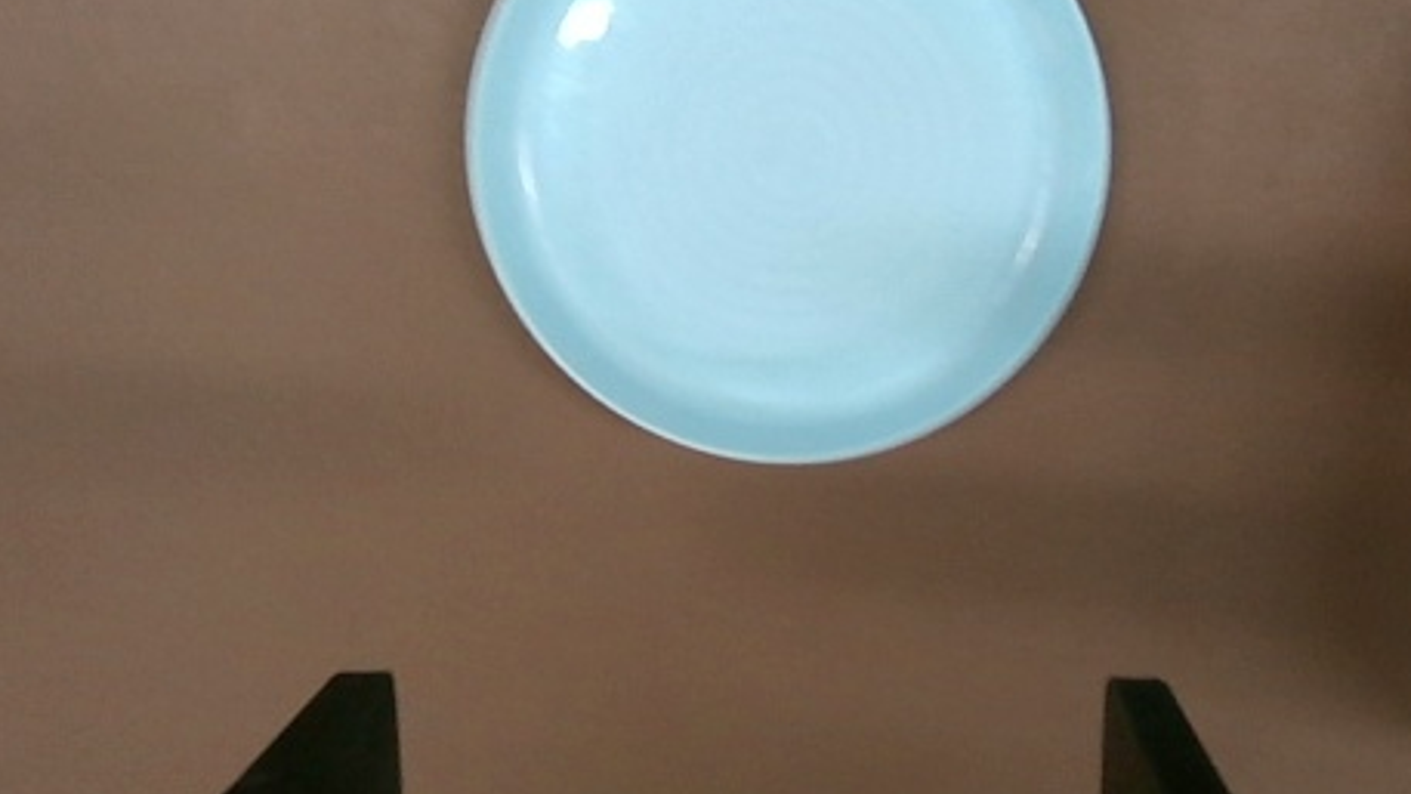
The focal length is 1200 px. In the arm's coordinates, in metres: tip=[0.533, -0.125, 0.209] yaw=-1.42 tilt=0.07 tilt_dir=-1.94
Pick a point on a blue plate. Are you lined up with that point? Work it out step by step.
Blue plate: pixel (788, 143)
Spot straight below the gripper: (750, 412)
Gap right in the image ≈ 0.013 m
Gap up in the image ≈ 0.082 m
Image right, in the arm's axes = (cos(yaw), sin(yaw)) = (cos(-1.42), sin(-1.42)) = (0.150, -0.989)
Image up, in the arm's axes = (-sin(yaw), cos(yaw)) = (0.989, 0.150)
Move = gap right × image right + gap up × image up = 0.013 × (0.150, -0.989) + 0.082 × (0.989, 0.150) = (0.083, -0.001) m
Goal = tip + move = (0.533, -0.125) + (0.083, -0.001) = (0.616, -0.126) m
Distance to move = √(0.083² + (-0.001)²) = 0.083 m
Lined up (within 0.02 m)? 0.083 ≥ 0.02, so no
